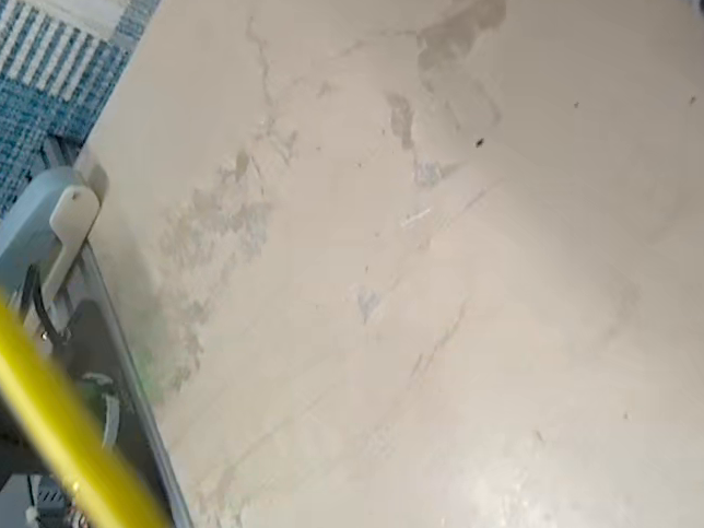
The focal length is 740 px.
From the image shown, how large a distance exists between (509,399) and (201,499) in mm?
220

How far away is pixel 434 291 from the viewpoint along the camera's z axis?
1.188ft

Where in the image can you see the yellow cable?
(20, 350)

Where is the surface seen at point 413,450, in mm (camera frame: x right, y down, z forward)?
(28, 80, 354)

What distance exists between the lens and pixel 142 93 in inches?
24.11

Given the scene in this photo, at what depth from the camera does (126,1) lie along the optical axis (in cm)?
69.1

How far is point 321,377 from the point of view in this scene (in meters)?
0.403

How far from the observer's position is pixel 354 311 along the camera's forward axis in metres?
0.396

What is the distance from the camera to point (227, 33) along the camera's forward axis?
539 millimetres

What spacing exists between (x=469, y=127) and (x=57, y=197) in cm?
38.3

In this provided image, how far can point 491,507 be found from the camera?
0.321m

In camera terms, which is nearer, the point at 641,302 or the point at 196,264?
the point at 641,302

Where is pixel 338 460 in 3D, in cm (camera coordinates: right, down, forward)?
(-0.7, 9.2, 38.5)

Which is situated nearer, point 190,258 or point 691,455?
point 691,455

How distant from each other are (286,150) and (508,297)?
191 millimetres

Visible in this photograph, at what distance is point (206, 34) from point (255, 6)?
0.189ft

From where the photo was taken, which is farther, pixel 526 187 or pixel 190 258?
pixel 190 258

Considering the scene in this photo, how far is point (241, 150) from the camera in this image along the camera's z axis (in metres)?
0.498
